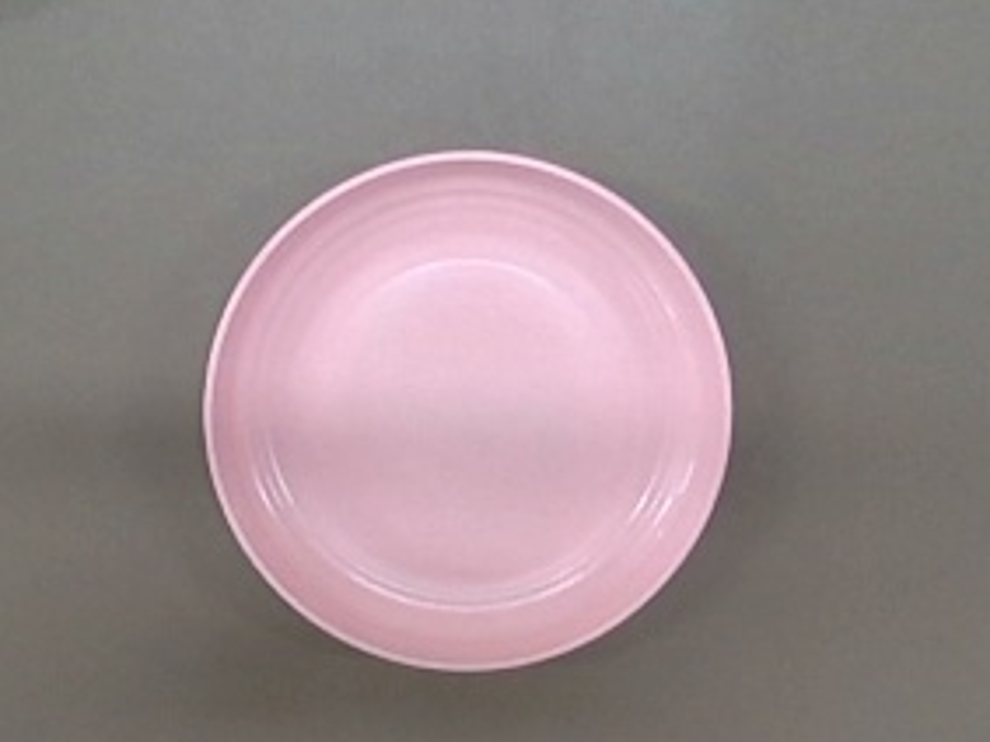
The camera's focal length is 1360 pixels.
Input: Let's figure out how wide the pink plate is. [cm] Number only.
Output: 19.7
